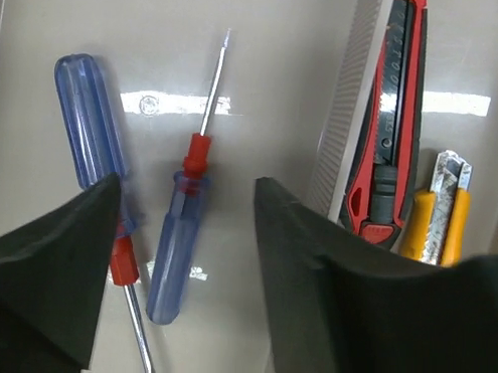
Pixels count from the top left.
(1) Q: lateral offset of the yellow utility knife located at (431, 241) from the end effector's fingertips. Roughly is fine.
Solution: Something like 13 centimetres right.
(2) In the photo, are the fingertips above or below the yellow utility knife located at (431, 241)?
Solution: The fingertips appear above the yellow utility knife located at (431, 241) in the photo.
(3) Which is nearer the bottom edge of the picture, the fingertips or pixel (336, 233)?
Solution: Pixel (336, 233) is closer to the bottom edge than the fingertips.
